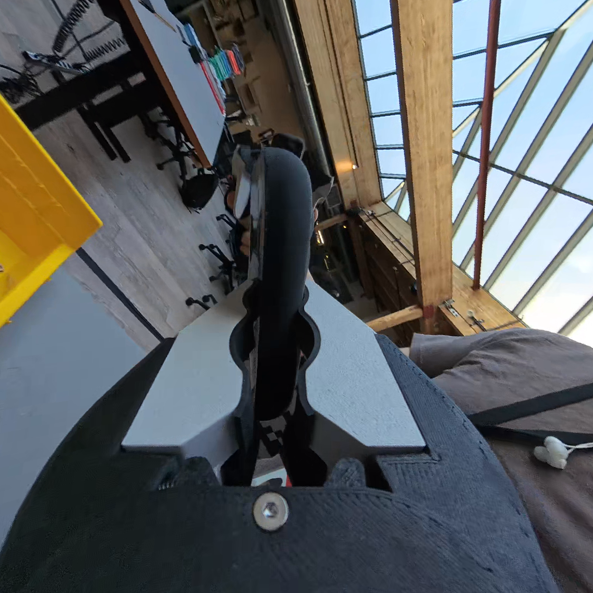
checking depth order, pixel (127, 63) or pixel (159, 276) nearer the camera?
pixel (127, 63)
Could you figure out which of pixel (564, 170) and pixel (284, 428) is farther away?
pixel (564, 170)
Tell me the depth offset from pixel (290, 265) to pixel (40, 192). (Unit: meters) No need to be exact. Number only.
0.22
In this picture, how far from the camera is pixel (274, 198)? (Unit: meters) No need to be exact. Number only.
0.09
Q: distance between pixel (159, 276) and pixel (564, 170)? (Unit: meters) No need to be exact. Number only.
6.05
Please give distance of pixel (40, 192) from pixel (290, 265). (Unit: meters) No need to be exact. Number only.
0.38
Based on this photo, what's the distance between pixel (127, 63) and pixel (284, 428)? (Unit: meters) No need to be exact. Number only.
1.47
